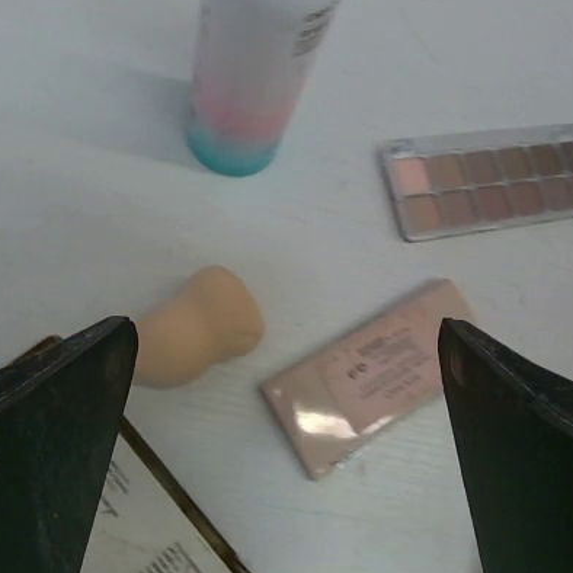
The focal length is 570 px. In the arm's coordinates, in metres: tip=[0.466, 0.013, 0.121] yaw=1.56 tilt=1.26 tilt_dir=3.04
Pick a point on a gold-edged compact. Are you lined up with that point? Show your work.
Gold-edged compact: pixel (163, 541)
Spot straight below the gripper: (229, 391)
Gap right in the picture ≈ -0.022 m
Gap up in the picture ≈ -0.057 m
Picture right, in the arm's axes = (cos(yaw), sin(yaw)) = (cos(1.56), sin(1.56)) = (0.011, 1.000)
Picture up, in the arm's axes = (-sin(yaw), cos(yaw)) = (-1.000, 0.011)
Move = gap right × picture right + gap up × picture up = -0.022 × (0.011, 1.000) + (-0.057) × (-1.000, 0.011) = (0.057, -0.023) m
Target = tip + move = (0.466, 0.013) + (0.057, -0.023) = (0.523, -0.010) m
Length of the move = √(0.057² + (-0.023)²) = 0.061 m
Lined up (within 0.02 m)? 0.061 ≥ 0.02, so no
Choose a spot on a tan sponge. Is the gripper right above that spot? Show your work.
Tan sponge: pixel (197, 329)
Spot straight below the gripper: (229, 391)
Gap right in the picture ≈ -0.017 m
Gap up in the picture ≈ 0.019 m
Picture right, in the arm's axes = (cos(yaw), sin(yaw)) = (cos(1.56), sin(1.56)) = (0.011, 1.000)
Picture up, in the arm's axes = (-sin(yaw), cos(yaw)) = (-1.000, 0.011)
Move = gap right × picture right + gap up × picture up = -0.017 × (0.011, 1.000) + 0.019 × (-1.000, 0.011) = (-0.019, -0.017) m
Target = tip + move = (0.466, 0.013) + (-0.019, -0.017) = (0.447, -0.004) m
Length of the move = √((-0.019)² + (-0.017)²) = 0.025 m
Lined up (within 0.02 m)? 0.025 ≥ 0.02, so no
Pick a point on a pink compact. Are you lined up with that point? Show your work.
Pink compact: pixel (373, 374)
Spot straight below the gripper: (229, 391)
Gap right in the picture ≈ 0.061 m
Gap up in the picture ≈ 0.009 m
Picture right, in the arm's axes = (cos(yaw), sin(yaw)) = (cos(1.56), sin(1.56)) = (0.011, 1.000)
Picture up, in the arm's axes = (-sin(yaw), cos(yaw)) = (-1.000, 0.011)
Move = gap right × picture right + gap up × picture up = 0.061 × (0.011, 1.000) + 0.009 × (-1.000, 0.011) = (-0.008, 0.061) m
Target = tip + move = (0.466, 0.013) + (-0.008, 0.061) = (0.458, 0.074) m
Length of the move = √((-0.008)² + 0.061²) = 0.062 m
Lined up (within 0.02 m)? 0.062 ≥ 0.02, so no
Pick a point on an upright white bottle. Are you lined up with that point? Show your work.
Upright white bottle: pixel (265, 45)
Spot straight below the gripper: (229, 391)
Gap right in the picture ≈ -0.007 m (measured in the arm's xy plane; from this camera angle, the point appears right of the landing spot)
Gap up in the picture ≈ 0.095 m
Picture right, in the arm's axes = (cos(yaw), sin(yaw)) = (cos(1.56), sin(1.56)) = (0.011, 1.000)
Picture up, in the arm's axes = (-sin(yaw), cos(yaw)) = (-1.000, 0.011)
Move = gap right × picture right + gap up × picture up = -0.007 × (0.011, 1.000) + 0.095 × (-1.000, 0.011) = (-0.095, -0.006) m
Target = tip + move = (0.466, 0.013) + (-0.095, -0.006) = (0.371, 0.007) m
Length of the move = √((-0.095)² + (-0.006)²) = 0.095 m
Lined up (within 0.02 m)? 0.095 ≥ 0.02, so no
